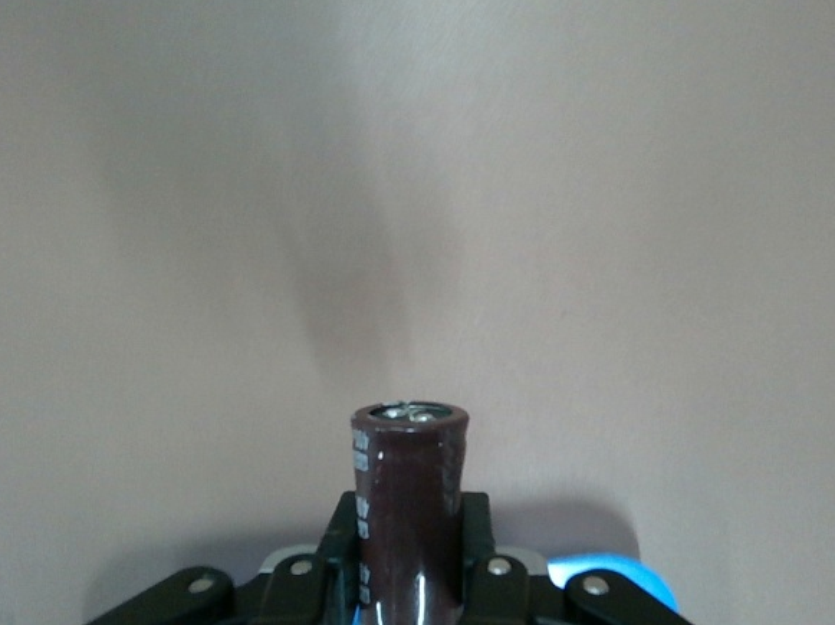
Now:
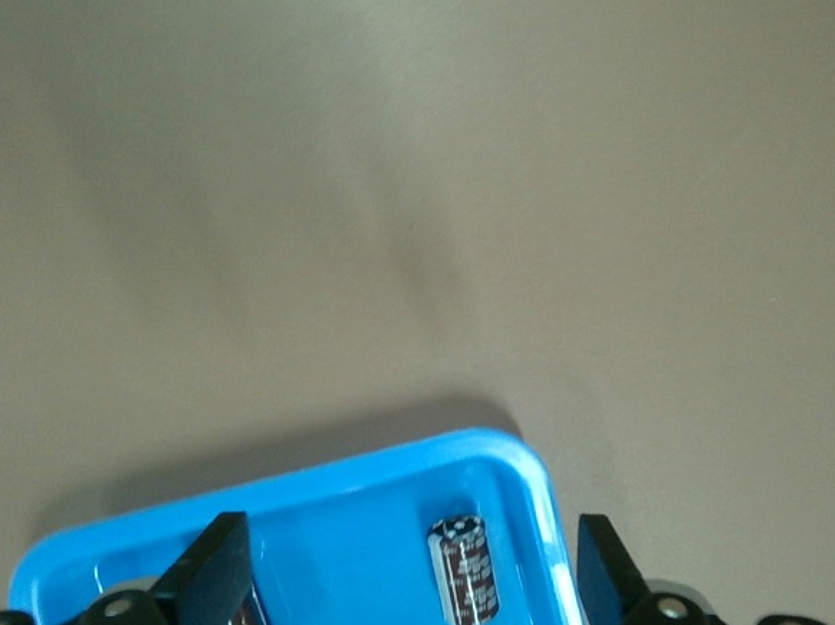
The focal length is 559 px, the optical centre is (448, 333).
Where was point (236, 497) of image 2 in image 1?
hidden
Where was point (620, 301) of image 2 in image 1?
[771, 424]
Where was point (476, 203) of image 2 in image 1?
[641, 298]
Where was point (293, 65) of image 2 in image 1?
[466, 110]
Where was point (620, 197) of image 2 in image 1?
[795, 313]
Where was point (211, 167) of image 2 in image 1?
[352, 213]
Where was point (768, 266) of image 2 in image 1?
out of view
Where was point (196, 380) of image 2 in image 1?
[296, 448]
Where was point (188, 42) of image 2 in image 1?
[349, 64]
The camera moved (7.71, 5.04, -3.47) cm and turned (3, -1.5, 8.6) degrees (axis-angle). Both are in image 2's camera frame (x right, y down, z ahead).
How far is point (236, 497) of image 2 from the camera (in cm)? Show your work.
In image 1: hidden, so can't triangulate
Depth by eye: about 25.7 cm
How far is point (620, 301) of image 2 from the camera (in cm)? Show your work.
In image 1: (771, 424)
Lens distortion: small
Without the rotation = (771, 424) rotated by (-3, 1.5, -8.6) degrees = (806, 404)
Shift in x = 806 - 620 = 186 px
Pixels from centre = 806 - 448 = 358 px
Depth = (focal length * move right - pixels from centre * move ahead) / shift = (559 * 7.71 - 358 * (-3.47)) / 186 = (4309.89 - (-1242.26)) / 186 = 5552.15 / 186 = 29.9 cm
